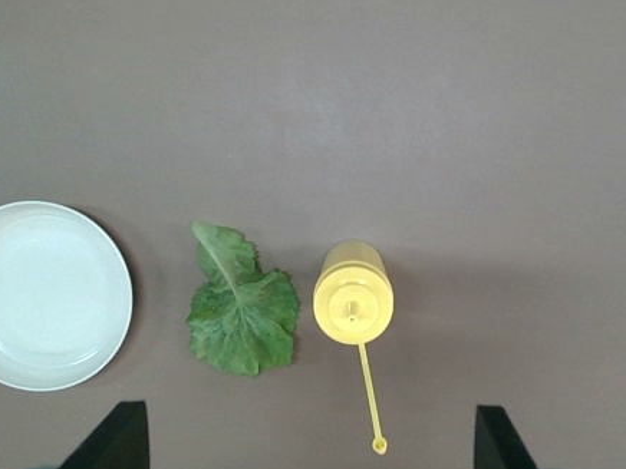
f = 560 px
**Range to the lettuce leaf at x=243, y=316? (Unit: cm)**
Estimated at 57.2 centimeters.

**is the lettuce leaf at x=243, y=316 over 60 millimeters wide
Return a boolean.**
True

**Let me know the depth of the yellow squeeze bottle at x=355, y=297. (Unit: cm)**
41.0 centimeters, roughly.

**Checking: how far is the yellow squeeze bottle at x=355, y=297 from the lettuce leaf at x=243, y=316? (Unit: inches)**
~8.0 inches

